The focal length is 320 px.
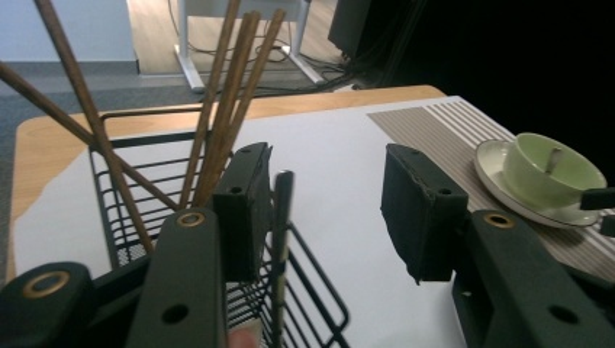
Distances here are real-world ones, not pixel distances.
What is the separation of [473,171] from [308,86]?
1.57m

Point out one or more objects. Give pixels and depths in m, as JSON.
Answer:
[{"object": "chopsticks", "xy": [225, 102], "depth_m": 0.214}]

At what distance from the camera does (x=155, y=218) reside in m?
0.30

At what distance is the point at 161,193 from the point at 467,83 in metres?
1.63

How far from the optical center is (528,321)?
47mm

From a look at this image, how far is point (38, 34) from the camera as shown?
131.4 centimetres

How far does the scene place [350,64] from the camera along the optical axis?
2107 millimetres

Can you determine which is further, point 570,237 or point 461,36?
point 461,36

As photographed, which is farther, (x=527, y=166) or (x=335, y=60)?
(x=335, y=60)

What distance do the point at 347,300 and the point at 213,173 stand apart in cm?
17.8

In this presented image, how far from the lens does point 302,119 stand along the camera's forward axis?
499 millimetres

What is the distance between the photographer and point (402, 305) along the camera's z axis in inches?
11.82

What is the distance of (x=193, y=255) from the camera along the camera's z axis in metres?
0.06

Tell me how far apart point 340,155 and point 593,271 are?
35.3 cm

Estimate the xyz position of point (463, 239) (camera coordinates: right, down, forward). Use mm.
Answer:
(38, 16, 75)

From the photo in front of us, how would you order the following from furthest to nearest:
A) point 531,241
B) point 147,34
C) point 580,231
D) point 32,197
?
point 147,34, point 580,231, point 32,197, point 531,241

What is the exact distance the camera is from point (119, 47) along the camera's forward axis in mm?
1492

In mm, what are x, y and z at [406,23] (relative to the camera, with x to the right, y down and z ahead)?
(508, -750, 1568)
